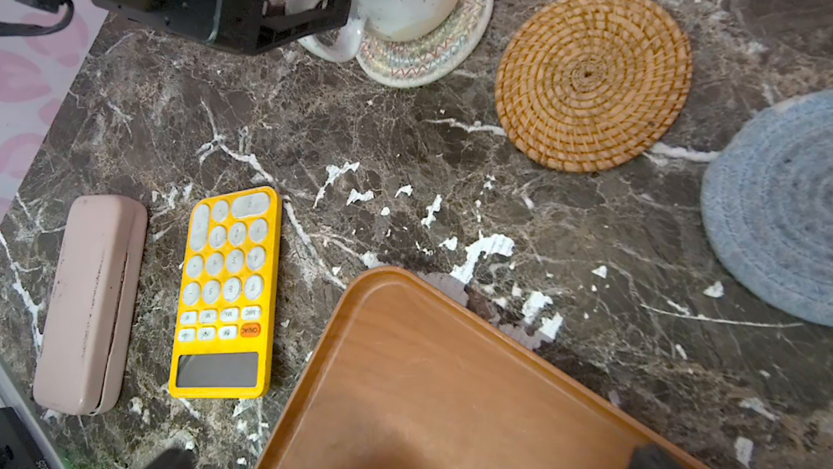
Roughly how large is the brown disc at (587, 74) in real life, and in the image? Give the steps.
Real size ≈ 10.4 cm
Opposite edges: (530, 17), (654, 142)
Size in pixels = √((654 − 530)² + (142 − 17)²) = 176 px
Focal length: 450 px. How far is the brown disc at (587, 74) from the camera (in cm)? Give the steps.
Distance from the camera = focal length × real size ÷ size in pixels = 450 × 10.4 ÷ 176 = 26.6 cm
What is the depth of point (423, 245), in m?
0.287
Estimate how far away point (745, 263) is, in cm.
21.4
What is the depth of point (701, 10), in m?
0.250
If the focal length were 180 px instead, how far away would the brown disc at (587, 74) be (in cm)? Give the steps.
Distance from the camera = focal length × real size ÷ size in pixels = 180 × 10.4 ÷ 176 = 10.6 cm
